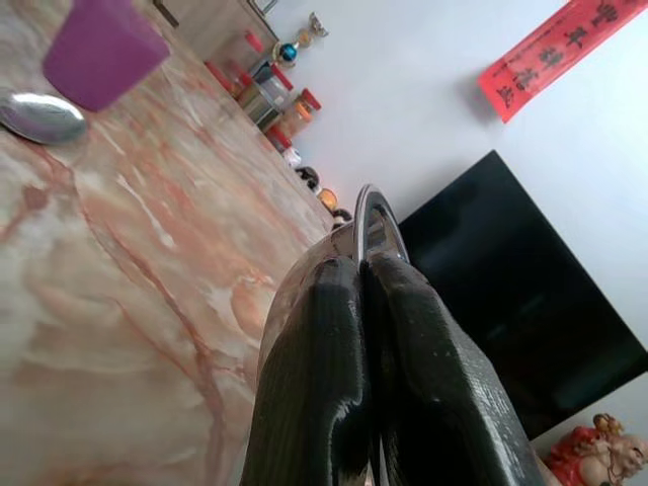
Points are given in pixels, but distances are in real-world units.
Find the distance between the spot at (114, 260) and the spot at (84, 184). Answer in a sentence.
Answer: The 3D distance between the spot at (114, 260) and the spot at (84, 184) comes to 7 centimetres.
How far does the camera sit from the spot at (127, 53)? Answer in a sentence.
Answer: The depth of the spot at (127, 53) is 31 centimetres.
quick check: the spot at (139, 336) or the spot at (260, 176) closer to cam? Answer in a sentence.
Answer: Between the spot at (139, 336) and the spot at (260, 176), the one that comes first in depth is the spot at (139, 336).
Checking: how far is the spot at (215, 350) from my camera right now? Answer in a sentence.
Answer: From the look of it, the spot at (215, 350) is 27 centimetres from the camera.
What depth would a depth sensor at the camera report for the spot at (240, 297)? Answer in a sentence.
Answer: The spot at (240, 297) sits 35 centimetres from the camera.
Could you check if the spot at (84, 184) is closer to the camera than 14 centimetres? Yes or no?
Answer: No.
